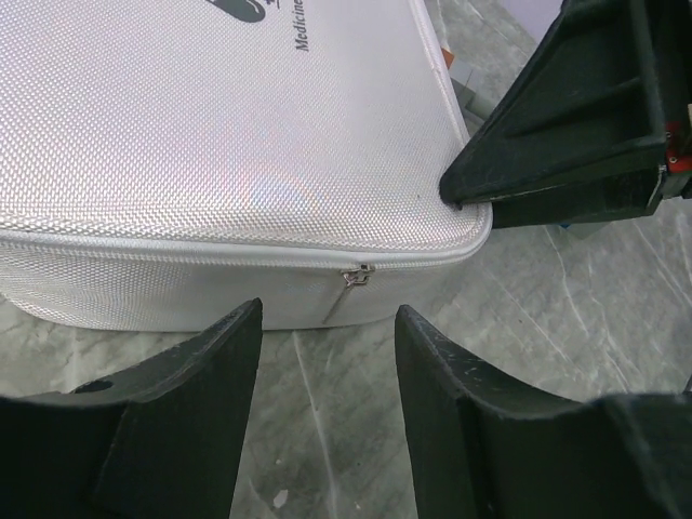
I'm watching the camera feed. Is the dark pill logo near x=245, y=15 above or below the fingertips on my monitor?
The dark pill logo near x=245, y=15 appears above the fingertips in the picture.

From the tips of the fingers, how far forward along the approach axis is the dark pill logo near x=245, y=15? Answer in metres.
Roughly 0.127 metres ahead of the tips.

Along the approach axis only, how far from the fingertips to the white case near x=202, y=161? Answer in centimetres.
Close to 4.0 centimetres.

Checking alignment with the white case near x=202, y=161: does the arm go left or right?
left

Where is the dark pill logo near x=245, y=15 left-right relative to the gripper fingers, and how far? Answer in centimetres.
My estimate is 4.1 centimetres left.

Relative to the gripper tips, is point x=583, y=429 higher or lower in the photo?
Point x=583, y=429 is lower in the photo.

